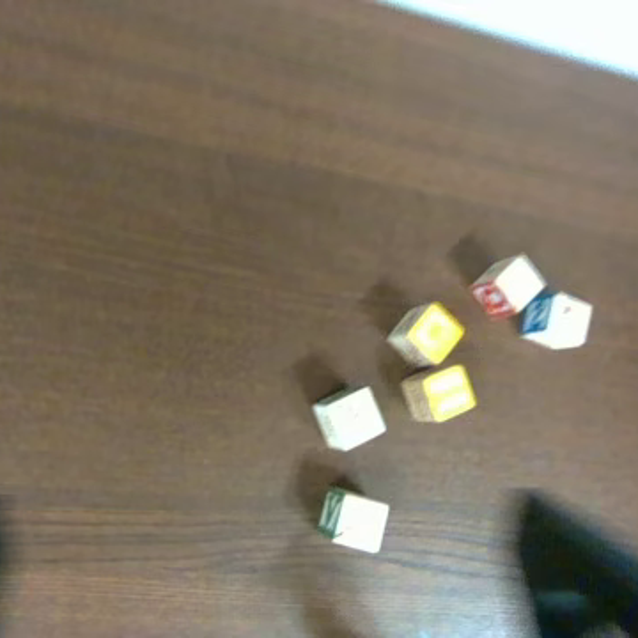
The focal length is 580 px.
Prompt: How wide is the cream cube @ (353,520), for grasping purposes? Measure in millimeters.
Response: About 38 mm.

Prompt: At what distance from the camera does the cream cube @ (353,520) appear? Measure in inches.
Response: About 13.7 in.

